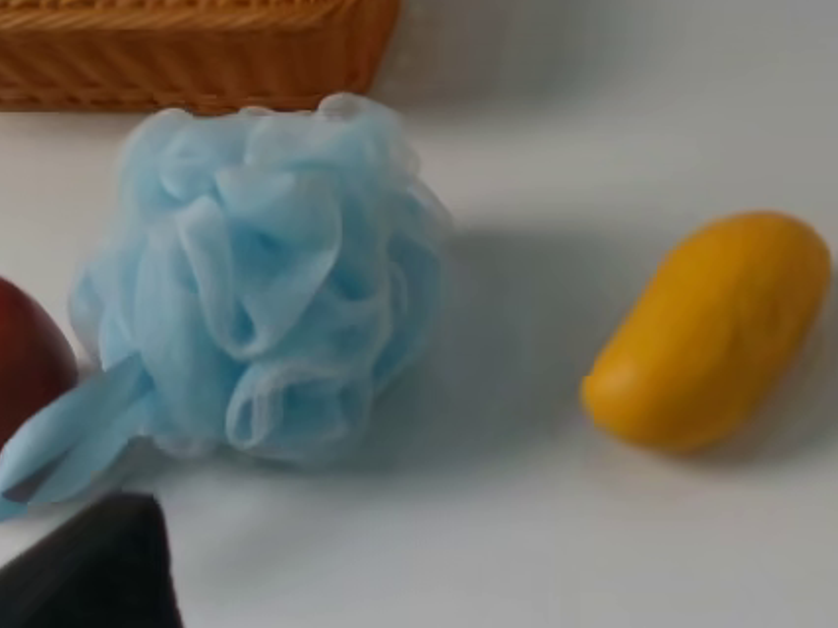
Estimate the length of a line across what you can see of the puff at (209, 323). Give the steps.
Physical size ≈ 12.0 cm
Edge pixels: (79, 271), (382, 393)
Size in the image = √((382 − 79)² + (393 − 271)²) = 327 px
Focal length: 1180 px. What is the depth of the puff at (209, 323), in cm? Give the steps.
Distance = focal length × physical size / size in the image = 1180 × 12.0 / 327 = 43.3 cm
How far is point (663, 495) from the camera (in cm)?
44.1
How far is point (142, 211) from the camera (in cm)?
43.5
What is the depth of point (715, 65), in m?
0.600
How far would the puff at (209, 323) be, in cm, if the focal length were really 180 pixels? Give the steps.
Distance = focal length × physical size / size in the image = 180 × 12.0 / 327 = 6.6 cm
